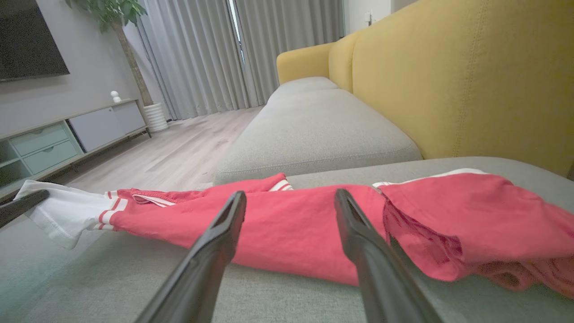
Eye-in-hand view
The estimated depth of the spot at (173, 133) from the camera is one hundred eleven inches.
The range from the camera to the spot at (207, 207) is eleven inches.
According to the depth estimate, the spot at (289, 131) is twenty-seven inches from the camera.
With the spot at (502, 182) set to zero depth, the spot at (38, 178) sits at fifty-one inches.
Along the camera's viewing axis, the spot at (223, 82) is one hundred thirty-five inches out.
